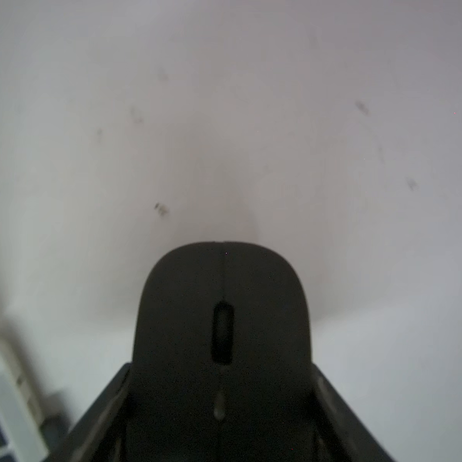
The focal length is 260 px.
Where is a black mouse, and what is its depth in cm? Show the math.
Position in the image: (222, 304)
Opposite edges: (133, 351), (310, 351)
Apparent size = 310 - 133 = 177 px
True size ≈ 5.3 cm
Distance = focal length · true size / apparent size = 260 · 5.3 / 177 = 7.8 cm
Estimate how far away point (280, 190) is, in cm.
10.9
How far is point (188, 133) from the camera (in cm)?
10.8
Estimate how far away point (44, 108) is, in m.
0.107
